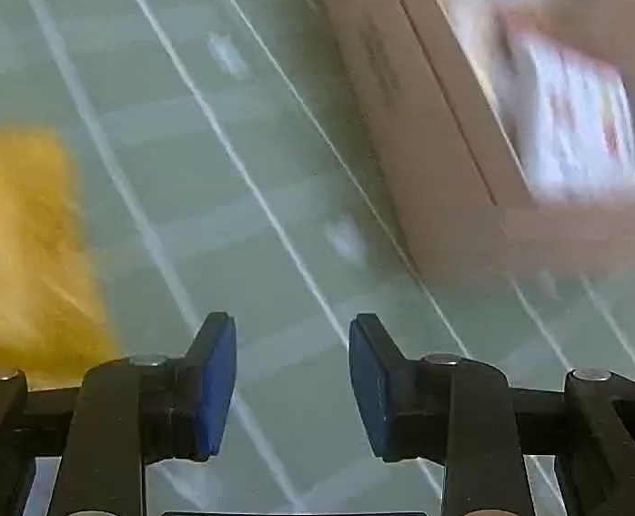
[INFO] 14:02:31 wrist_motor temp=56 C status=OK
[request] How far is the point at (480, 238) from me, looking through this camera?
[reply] 251 millimeters
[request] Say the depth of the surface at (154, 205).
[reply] 242 millimeters
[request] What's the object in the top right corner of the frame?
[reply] It's an open brown cardboard box with a white and red package in it.
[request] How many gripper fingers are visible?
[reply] Two fingers.
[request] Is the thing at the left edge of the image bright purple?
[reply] No, the thing at the left edge is yellow-orange.
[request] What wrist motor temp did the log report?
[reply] The log reported a wrist motor temp of 56 C.
